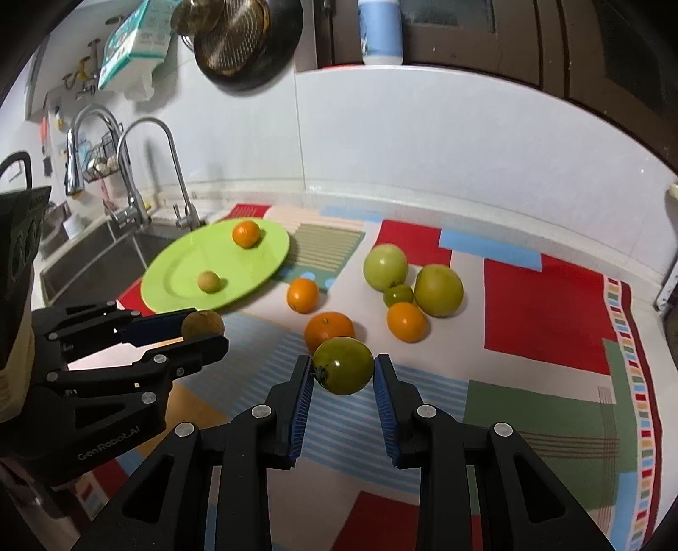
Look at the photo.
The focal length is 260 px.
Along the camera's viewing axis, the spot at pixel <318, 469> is 15 cm out.
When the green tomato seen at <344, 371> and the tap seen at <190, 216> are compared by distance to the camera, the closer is the green tomato.
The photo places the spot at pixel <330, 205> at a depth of 41 cm.
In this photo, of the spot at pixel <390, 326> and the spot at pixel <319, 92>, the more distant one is the spot at pixel <319, 92>.
